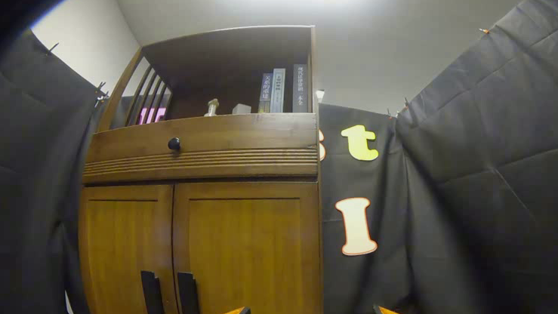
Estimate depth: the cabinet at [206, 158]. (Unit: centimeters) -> Close to 46.4 centimeters.
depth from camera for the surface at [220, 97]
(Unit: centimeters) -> Looks like 90.3 centimeters.
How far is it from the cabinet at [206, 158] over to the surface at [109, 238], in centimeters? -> My estimate is 29.6 centimeters.
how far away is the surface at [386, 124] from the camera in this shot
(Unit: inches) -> It's roughly 57.4 inches from the lens.
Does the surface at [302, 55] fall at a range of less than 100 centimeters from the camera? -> yes
